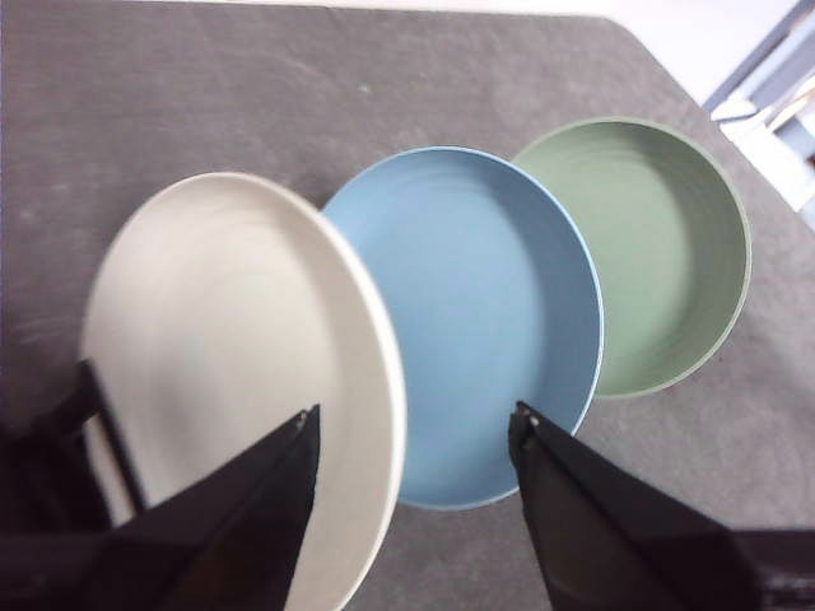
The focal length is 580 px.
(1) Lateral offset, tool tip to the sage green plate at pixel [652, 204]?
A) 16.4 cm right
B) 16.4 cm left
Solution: A)
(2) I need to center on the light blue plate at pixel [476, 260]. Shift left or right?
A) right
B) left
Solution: A)
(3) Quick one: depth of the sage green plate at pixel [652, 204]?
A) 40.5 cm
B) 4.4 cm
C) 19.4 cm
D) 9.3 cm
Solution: A)
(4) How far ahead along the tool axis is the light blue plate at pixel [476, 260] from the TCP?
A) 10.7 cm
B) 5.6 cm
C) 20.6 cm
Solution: C)
